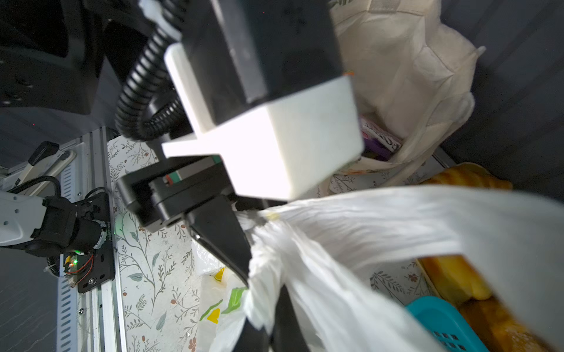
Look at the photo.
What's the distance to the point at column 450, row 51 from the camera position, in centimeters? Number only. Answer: 24.4
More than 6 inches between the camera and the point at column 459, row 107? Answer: yes
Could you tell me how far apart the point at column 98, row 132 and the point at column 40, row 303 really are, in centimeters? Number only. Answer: 40.1
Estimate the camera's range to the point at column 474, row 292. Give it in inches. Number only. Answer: 11.4
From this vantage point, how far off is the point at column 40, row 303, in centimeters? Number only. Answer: 40.3
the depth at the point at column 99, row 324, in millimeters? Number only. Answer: 377
